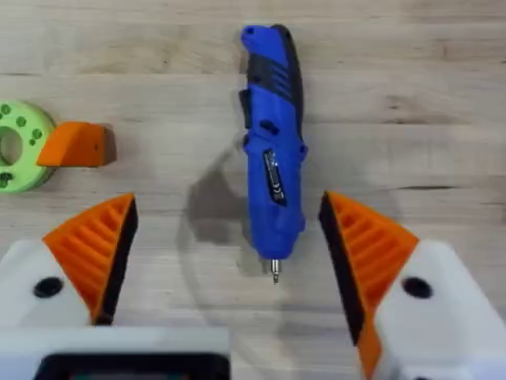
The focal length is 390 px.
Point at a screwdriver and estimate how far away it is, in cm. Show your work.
Pixel: (271, 143)
Endpoints: (266, 25), (282, 259)
Span in pixels = sqrt((282 - 266)^2 + (259 - 25)^2) = 235 px
Actual span ≈ 20.0 cm
Depth = focal length * actual span / span in pixels = 390 * 20.0 / 235 = 33.2 cm
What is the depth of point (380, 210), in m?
0.360
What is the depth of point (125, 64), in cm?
37.1
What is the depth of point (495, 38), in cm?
34.6
